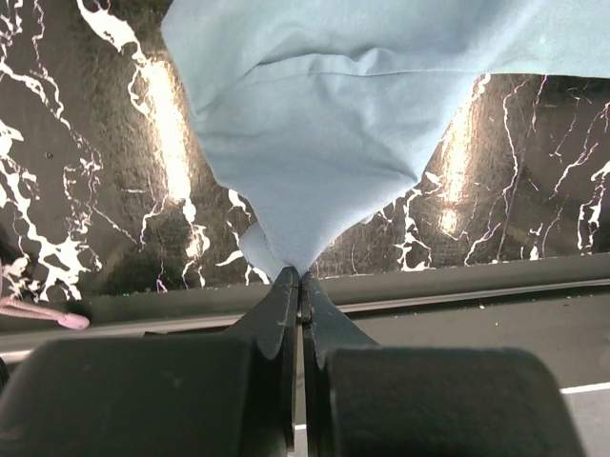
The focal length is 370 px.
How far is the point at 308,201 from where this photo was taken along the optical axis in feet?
0.644

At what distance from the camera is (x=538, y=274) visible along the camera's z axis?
0.324 metres

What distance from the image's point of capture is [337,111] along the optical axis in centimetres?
21.9

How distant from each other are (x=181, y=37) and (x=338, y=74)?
87 mm

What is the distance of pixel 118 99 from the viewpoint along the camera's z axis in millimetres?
218

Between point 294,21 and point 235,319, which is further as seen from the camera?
point 235,319

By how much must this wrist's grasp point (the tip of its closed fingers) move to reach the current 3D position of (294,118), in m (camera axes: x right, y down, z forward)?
(-0.005, -0.087, 0.072)

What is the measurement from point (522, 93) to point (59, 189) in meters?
0.313

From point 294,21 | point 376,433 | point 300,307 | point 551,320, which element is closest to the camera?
point 376,433

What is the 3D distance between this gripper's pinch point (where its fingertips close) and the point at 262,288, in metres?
0.147

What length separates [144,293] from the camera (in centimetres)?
28.0

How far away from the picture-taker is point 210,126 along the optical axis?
22.3 centimetres

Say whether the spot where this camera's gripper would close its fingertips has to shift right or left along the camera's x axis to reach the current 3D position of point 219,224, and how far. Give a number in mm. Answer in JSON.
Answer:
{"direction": "left", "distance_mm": 59}

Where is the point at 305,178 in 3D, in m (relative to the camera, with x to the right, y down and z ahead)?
(-0.001, -0.031, 0.215)

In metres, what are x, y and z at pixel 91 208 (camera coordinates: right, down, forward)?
(-0.143, -0.015, 0.244)

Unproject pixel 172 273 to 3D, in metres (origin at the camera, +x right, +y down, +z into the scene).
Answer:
(-0.098, 0.031, 0.273)

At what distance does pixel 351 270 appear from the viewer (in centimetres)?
29.3

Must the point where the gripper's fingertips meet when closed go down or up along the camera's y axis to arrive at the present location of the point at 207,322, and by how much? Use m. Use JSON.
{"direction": "down", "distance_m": 0.053}

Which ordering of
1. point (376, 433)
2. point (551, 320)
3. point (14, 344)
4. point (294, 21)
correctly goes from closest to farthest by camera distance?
point (376, 433)
point (294, 21)
point (14, 344)
point (551, 320)

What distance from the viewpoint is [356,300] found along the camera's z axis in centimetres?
30.8

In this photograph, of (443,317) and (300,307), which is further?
(443,317)

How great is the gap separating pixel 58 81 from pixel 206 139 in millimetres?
87

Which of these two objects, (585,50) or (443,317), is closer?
(585,50)

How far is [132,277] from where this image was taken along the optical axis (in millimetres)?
270

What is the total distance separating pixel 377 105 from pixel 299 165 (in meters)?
0.057

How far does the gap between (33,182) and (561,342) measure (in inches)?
18.21

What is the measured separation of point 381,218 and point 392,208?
0.011 m
